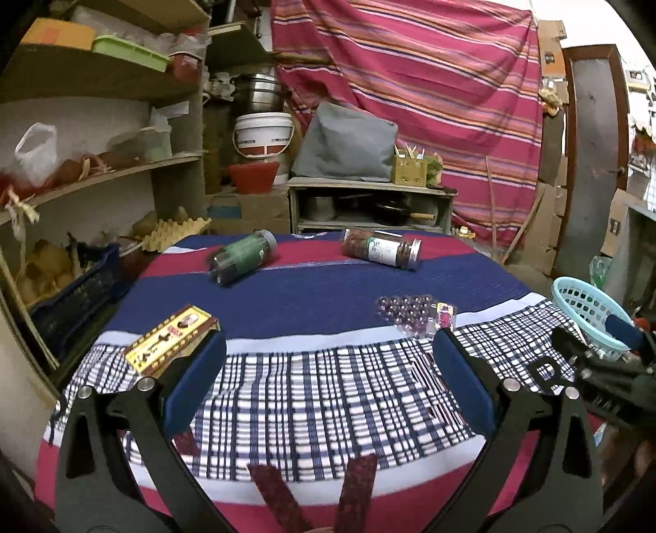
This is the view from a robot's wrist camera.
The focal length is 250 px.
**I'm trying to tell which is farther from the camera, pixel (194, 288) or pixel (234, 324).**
pixel (194, 288)

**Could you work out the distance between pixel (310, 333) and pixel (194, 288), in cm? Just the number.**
21.3

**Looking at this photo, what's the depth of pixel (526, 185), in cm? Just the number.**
136.8

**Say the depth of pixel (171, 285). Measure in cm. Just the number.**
37.4

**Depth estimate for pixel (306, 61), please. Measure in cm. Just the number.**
110.1

